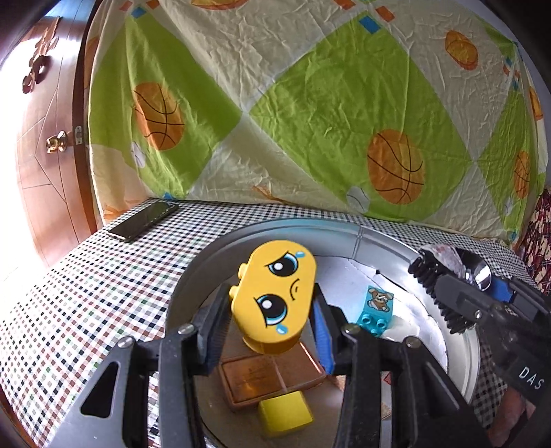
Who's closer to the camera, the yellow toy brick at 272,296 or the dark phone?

the yellow toy brick

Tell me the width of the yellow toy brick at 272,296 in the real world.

4.2 centimeters

